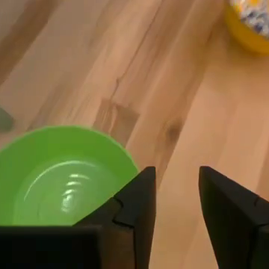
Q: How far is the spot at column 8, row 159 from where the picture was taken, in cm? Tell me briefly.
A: Depth: 17.9 cm.
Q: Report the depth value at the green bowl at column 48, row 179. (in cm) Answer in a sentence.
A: The green bowl at column 48, row 179 sits about 20.5 cm away.
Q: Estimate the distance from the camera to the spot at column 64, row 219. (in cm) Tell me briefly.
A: The spot at column 64, row 219 sits about 20.2 cm away.
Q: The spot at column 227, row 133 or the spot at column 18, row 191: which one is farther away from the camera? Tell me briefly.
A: I'd go with the spot at column 227, row 133.
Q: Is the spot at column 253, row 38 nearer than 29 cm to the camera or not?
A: Yes
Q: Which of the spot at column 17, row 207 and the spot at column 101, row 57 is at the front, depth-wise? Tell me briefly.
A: The spot at column 17, row 207 is the nearer one.
